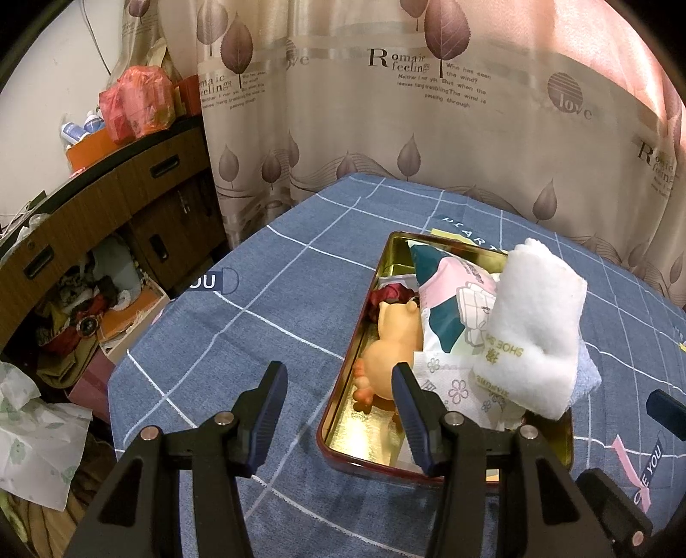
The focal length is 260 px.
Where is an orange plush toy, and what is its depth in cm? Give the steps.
Pixel: (398, 340)
Edges: (366, 406), (412, 300)
Apparent size = √((412 − 366)² + (406 − 300)²) = 116 px
Physical size ≈ 8.1 cm
Depth = focal length × physical size ÷ apparent size = 260 × 8.1 ÷ 116 = 18.2 cm
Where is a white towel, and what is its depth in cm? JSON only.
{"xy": [527, 361], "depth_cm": 10.2}
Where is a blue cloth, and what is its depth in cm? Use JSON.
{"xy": [303, 272], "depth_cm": 30.9}
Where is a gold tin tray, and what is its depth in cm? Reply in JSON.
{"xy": [356, 442], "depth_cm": 16.9}
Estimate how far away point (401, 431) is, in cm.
17.4
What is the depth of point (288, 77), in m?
0.383
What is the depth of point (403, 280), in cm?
25.1
